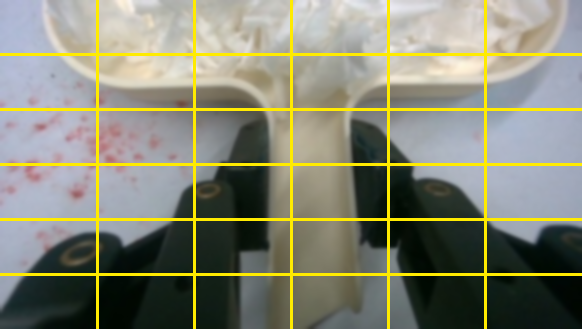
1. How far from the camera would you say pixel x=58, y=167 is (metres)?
approx. 0.112 m
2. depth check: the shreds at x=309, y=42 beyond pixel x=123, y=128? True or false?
false
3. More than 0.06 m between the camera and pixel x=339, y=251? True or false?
true
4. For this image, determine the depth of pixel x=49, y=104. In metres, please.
approx. 0.116 m
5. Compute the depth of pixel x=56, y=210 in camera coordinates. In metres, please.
approx. 0.109 m
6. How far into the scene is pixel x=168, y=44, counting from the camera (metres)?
approx. 0.095 m
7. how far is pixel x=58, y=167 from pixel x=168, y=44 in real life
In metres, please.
approx. 0.065 m
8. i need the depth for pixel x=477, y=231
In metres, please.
approx. 0.059 m
